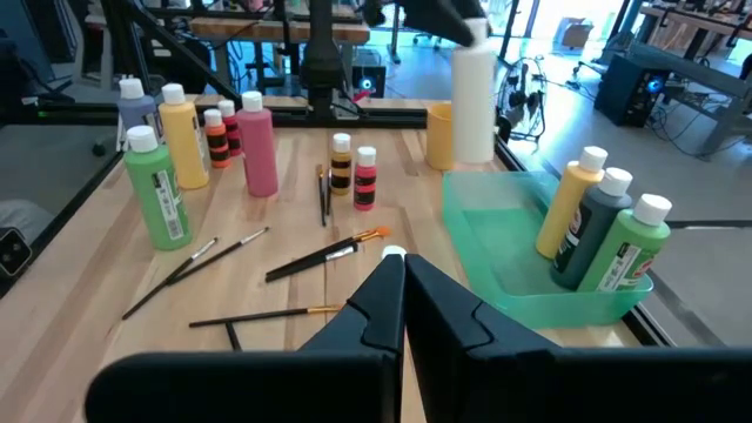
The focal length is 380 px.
To have a horizontal scan of the image reach the white cap at (x=653, y=206) only after the green paint bottle at (x=149, y=166), should it begin at the left or right edge? Answer: left
Looking at this photo, which side of the white cap at (x=653, y=206) holds the green paint bottle at (x=149, y=166), left or right? Answer: left
